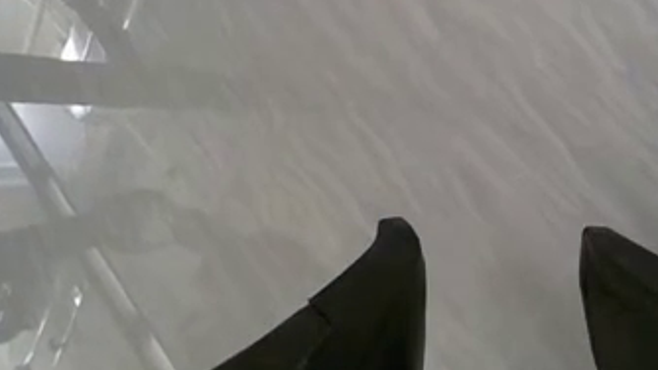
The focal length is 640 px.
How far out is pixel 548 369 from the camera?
0.448ft

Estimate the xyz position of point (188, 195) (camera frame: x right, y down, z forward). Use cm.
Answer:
(-4.7, 0.3, 23.3)

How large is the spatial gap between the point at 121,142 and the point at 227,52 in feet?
0.240

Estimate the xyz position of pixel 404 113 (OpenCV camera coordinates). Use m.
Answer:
(0.020, -0.018, 0.162)

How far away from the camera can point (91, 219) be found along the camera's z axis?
0.932 feet

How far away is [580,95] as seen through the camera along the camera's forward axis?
128mm

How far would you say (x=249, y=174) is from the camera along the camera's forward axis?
0.209 metres

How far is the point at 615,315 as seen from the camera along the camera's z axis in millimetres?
84

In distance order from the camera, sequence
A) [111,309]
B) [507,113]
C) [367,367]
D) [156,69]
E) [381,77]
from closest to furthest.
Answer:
[367,367] < [507,113] < [381,77] < [156,69] < [111,309]

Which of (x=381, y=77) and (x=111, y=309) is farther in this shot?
(x=111, y=309)

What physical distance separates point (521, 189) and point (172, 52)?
0.481 ft

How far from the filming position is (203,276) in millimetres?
228

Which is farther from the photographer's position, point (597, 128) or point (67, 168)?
point (67, 168)

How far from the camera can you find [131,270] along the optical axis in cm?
26.3

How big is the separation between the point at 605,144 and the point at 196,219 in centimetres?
14.8

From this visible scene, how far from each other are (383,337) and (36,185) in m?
0.286

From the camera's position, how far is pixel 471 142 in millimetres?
148

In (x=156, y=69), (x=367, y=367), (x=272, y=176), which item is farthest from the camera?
(x=156, y=69)

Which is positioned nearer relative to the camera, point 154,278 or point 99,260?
point 154,278

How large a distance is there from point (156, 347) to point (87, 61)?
0.120m

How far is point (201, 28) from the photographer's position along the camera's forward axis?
8.81 inches

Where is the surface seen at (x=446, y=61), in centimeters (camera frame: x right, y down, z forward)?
(2.9, -3.0, 15.2)

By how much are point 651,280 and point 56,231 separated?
11.06 inches
